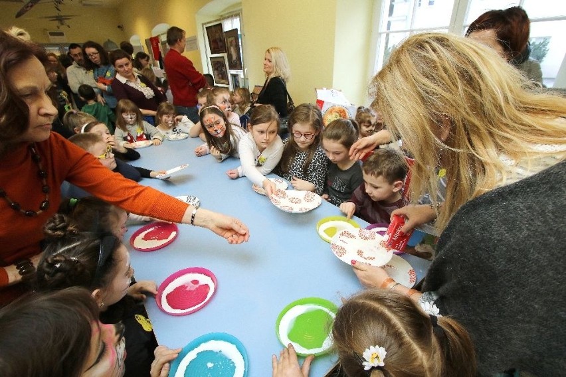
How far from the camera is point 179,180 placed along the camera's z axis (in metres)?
1.98

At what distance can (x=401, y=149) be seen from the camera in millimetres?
1001

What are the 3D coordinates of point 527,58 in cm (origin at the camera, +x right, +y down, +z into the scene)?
(174, -92, 182)

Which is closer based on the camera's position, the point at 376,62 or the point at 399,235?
the point at 399,235

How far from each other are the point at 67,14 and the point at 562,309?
1412 cm

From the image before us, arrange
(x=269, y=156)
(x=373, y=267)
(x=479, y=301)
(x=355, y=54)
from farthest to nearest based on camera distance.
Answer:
(x=355, y=54) → (x=269, y=156) → (x=373, y=267) → (x=479, y=301)

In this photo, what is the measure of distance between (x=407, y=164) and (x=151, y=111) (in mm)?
3558

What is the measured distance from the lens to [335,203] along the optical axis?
197 centimetres

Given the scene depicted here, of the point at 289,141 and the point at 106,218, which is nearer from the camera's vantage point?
the point at 106,218

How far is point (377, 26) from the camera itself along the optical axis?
344 cm

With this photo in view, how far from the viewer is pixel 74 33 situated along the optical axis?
9883 mm

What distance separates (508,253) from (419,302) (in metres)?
0.36

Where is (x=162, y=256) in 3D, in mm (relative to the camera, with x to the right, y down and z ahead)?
(-577, 326, 1228)

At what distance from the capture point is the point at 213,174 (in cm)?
205

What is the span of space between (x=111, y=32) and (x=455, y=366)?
14521 millimetres

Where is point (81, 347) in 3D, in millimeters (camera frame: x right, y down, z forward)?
(-487, 384, 619)

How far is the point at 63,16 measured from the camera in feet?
29.7

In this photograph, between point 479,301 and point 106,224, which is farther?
point 106,224

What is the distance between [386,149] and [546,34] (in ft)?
7.32

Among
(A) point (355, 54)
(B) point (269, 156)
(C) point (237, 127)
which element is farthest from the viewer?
(A) point (355, 54)

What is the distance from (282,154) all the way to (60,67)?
5.68 meters

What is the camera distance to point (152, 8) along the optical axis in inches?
323

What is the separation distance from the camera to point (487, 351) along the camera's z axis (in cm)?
66
